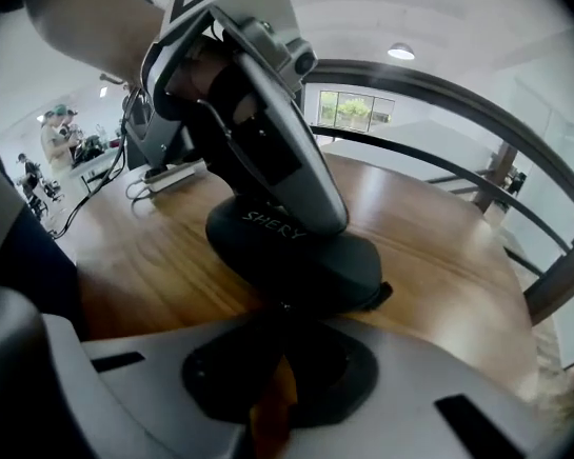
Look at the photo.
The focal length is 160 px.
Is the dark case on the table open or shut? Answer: Shut.
I want to know how far the point at column 169, row 174 is from the camera. (in millimetres) Return JSON. Answer: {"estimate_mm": 265}
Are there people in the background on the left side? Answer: Yes, there are.
Work out how far point column 234, row 283 is from the point at column 169, row 174. (in millimetres) Return JSON. Answer: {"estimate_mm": 281}
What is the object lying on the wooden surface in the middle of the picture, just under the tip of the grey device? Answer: It is a dark, rounded case with lettering on it.
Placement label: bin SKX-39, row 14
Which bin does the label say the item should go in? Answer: Bin SKX-39
